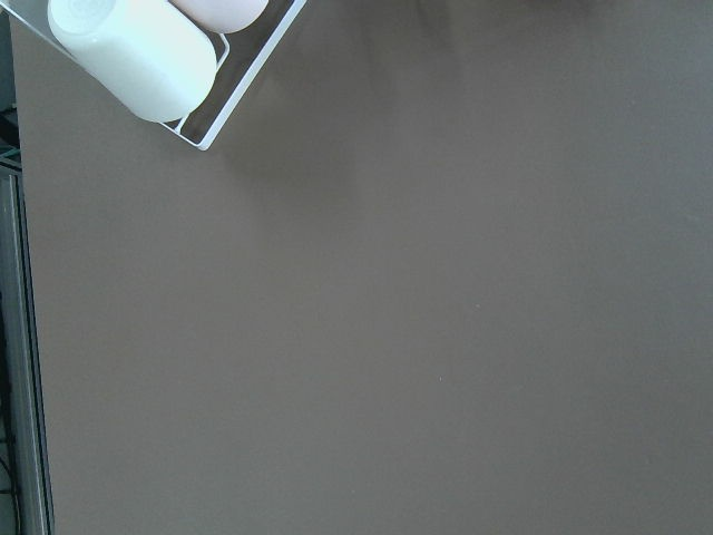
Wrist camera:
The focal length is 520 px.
Depth to the spot at pixel (505, 426), please. 40.5 centimetres.
Which is closer to where the photo was taken from, the white cup at (134, 50) or the spot at pixel (322, 426)? The white cup at (134, 50).
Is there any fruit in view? No, there's no fruit in view.
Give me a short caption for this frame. White cups on a rack at a table's corner
How far away from the viewer does the spot at pixel (334, 400) sit? 42.0 centimetres.
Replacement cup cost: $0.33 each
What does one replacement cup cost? $0.33
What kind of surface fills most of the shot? A plain grey-brown tabletop
